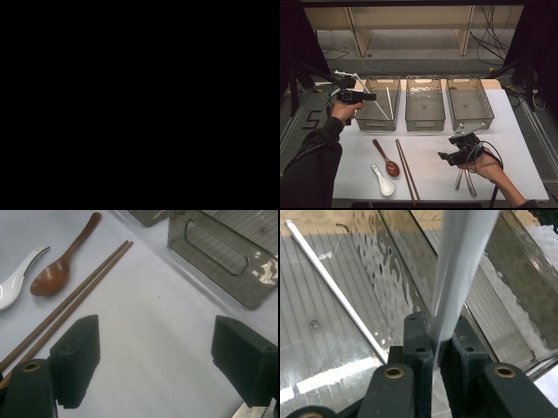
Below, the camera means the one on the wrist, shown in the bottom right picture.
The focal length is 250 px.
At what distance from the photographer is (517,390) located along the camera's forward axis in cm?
6.3

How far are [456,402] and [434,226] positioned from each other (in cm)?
35.1

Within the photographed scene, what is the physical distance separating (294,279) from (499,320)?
26.7 centimetres

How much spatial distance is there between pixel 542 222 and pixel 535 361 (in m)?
0.292

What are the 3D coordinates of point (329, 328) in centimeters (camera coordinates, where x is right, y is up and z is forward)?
(-8.8, -1.4, 24.5)

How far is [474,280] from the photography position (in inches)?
14.83

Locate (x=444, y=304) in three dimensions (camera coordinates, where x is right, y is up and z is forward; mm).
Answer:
(7, 3, 72)

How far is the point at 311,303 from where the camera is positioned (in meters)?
0.248

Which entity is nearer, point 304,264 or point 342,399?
point 342,399

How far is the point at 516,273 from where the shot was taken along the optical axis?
352 mm

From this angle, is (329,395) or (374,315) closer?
(329,395)

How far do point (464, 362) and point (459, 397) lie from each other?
0.012 meters

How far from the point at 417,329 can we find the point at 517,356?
0.285 metres

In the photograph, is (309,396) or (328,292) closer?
(309,396)

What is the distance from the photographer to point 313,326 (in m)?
0.238

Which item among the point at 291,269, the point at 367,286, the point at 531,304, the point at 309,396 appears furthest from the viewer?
the point at 531,304

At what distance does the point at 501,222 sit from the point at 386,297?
207 mm

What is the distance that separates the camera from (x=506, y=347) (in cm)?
34.2

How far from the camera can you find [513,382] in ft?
0.217

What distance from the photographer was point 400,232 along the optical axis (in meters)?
0.289

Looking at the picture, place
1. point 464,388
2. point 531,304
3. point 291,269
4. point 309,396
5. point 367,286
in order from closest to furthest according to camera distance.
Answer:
1. point 464,388
2. point 309,396
3. point 291,269
4. point 367,286
5. point 531,304

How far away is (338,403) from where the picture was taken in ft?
0.713

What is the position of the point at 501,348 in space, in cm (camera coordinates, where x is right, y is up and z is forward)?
(10.9, -4.6, 33.6)
